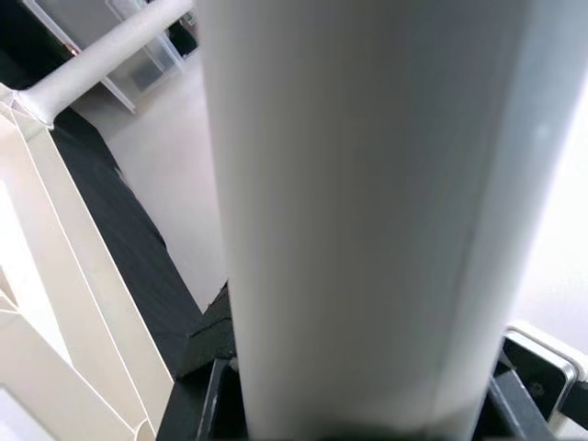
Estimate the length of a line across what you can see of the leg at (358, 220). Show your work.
Real size ~ 4.3 cm
Endpoints: (222, 220), (537, 220)
Size in pixels = 537 - 222 = 315 px
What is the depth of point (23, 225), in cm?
32.4
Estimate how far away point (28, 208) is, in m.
0.33
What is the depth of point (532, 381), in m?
0.24
